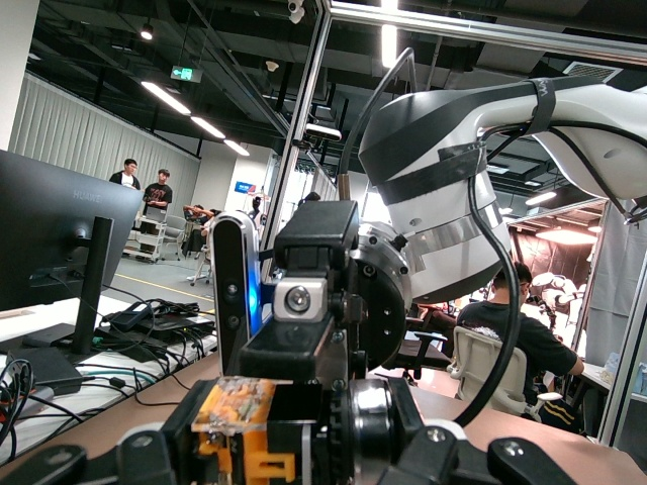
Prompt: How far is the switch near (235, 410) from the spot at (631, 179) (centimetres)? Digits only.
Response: 40.3

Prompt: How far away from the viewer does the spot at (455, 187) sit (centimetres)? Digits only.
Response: 29.7

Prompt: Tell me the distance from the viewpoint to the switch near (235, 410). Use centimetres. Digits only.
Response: 12.5

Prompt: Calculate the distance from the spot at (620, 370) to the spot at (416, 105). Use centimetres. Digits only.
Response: 127.6

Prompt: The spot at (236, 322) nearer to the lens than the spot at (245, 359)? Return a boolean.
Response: false

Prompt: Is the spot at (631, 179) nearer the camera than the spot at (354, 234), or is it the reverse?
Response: spot at (354, 234)

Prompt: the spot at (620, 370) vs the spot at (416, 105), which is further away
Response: spot at (620, 370)

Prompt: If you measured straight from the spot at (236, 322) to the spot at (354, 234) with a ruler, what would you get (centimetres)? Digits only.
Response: 6.8

